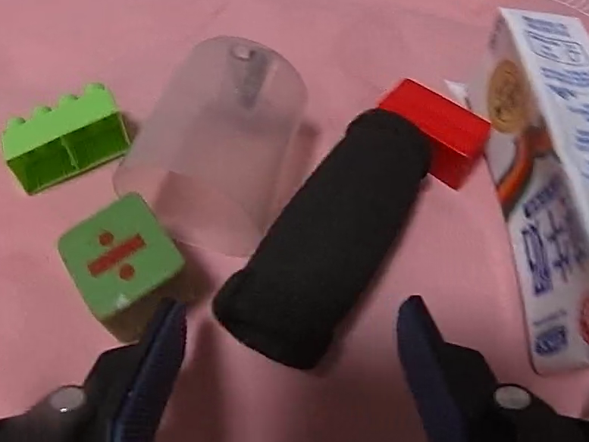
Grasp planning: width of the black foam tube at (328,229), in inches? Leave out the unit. 1.4
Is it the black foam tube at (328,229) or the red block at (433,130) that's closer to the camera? black foam tube
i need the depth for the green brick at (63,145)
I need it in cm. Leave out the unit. 14.2
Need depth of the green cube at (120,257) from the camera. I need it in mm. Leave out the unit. 119
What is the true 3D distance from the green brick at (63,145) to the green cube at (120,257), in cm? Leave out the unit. 5.1
